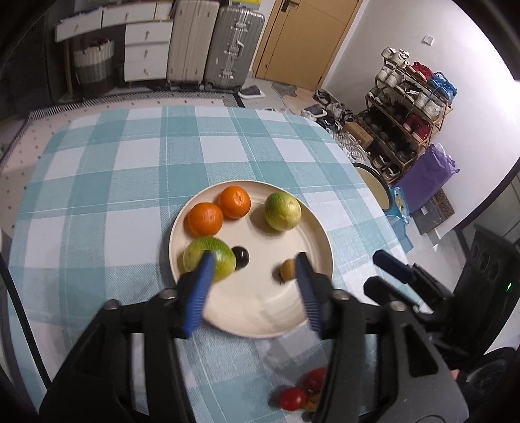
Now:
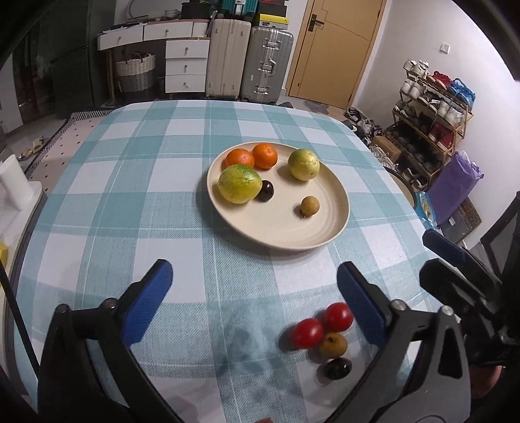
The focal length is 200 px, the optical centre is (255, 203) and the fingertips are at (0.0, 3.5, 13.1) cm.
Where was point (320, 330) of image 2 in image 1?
[304, 396]
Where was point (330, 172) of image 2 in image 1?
[312, 217]
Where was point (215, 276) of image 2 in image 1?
[200, 363]
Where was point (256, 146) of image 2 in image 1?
[224, 191]
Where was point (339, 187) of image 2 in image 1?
[322, 235]
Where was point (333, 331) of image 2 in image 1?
[315, 393]
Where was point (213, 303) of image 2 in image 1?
[204, 385]
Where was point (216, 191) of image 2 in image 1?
[182, 266]
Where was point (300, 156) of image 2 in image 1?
[279, 208]
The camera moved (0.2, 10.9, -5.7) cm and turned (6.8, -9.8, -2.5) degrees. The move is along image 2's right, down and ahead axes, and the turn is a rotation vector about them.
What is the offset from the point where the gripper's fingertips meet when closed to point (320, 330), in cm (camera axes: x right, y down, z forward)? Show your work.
Same point in image 1: (304, 396)
Lens distortion: too large to triangulate
Depth ≈ 15.4 cm
Right of the camera ≈ 6.2 cm
Down from the camera ≈ 12.0 cm
From the fingertips = (right, down, depth) - fingertips = (6.2, 12.0, 15.4) - (0.0, 3.5, 13.1) = (6.2, 8.5, 2.3) cm
Is that point where the fingertips would close? no
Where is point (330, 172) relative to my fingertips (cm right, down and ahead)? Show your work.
Same point in image 1: (312, 217)
Lens distortion: small
With the camera's turn undone = (312, 217) rotated by (-6.8, 9.8, 2.5) degrees = (351, 247)
Shift in y = 247 - 172 = 75 px
Pixels from centre = 247 - 203 = 44 px
Depth = (focal length × move down - pixels from centre × move ahead) / shift = (200 × 10.9 - 44 × (-5.7)) / 75 = (2180 - (-250.8)) / 75 = 2430.8 / 75 = 32.4 cm
Right of the camera ≈ 12.9 cm
Down from the camera ≈ -5.2 cm
From the fingertips = (right, down, depth) - fingertips = (12.9, -5.2, 32.4) - (0.0, 3.5, 13.1) = (12.9, -8.7, 19.3) cm
Is that point where the fingertips would close? no
